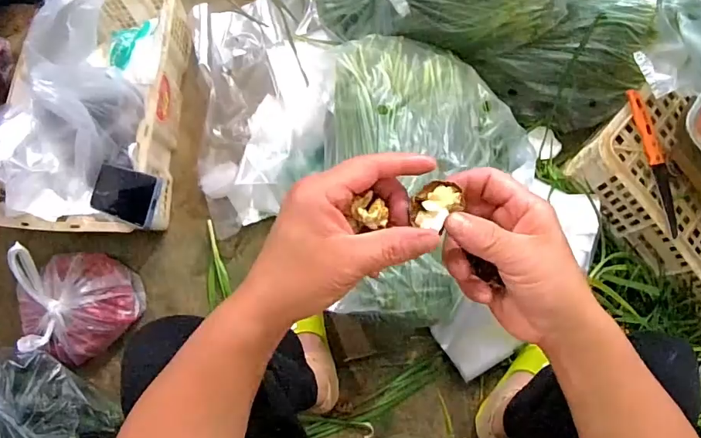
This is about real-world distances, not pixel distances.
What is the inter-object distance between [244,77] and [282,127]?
161 millimetres

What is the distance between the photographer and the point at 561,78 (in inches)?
27.26

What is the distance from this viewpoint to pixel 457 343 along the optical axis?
69.3 centimetres

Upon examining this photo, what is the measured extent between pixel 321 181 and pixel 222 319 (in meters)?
0.098

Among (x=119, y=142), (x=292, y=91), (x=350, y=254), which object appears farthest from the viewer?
(x=292, y=91)

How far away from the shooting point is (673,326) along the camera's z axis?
2.041ft

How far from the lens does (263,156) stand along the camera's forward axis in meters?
0.720

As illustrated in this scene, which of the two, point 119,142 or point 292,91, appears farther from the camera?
point 292,91

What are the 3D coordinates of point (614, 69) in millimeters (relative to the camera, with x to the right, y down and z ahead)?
(436, -235, 663)

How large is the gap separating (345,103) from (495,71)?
261 millimetres

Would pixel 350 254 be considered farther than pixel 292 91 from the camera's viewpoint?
No

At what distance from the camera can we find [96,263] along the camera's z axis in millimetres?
738

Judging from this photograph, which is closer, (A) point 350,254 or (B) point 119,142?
(A) point 350,254

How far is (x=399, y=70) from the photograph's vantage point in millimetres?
653

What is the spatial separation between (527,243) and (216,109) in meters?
0.673

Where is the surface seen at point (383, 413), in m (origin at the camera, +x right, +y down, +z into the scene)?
(0.052, 0.310, 0.708)

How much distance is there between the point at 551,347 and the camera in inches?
10.74

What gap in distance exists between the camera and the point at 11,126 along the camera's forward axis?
64.8cm

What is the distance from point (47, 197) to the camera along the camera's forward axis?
0.682 m

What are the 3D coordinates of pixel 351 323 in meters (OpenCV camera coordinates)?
(0.001, 0.160, 0.718)

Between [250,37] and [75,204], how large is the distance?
452 mm

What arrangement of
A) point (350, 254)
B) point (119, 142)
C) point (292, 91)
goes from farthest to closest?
point (292, 91)
point (119, 142)
point (350, 254)

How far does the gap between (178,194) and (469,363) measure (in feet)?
1.857
